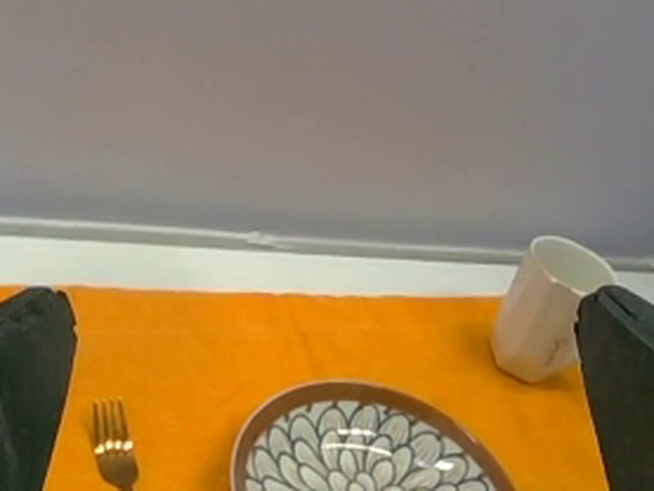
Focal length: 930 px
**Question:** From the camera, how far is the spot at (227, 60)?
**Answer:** Approx. 754 millimeters.

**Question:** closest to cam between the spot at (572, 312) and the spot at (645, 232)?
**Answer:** The spot at (572, 312).

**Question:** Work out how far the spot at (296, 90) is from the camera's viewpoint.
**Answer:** Approx. 793 millimeters.

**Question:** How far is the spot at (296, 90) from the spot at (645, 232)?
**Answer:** Approx. 495 millimeters.

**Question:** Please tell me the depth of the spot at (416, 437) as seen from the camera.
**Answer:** Approx. 676 millimeters.

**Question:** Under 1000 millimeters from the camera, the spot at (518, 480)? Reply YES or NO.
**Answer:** YES.

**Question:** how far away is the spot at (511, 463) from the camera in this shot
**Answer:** Approx. 712 millimeters.

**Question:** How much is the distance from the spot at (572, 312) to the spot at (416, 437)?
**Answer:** Approx. 180 millimeters.

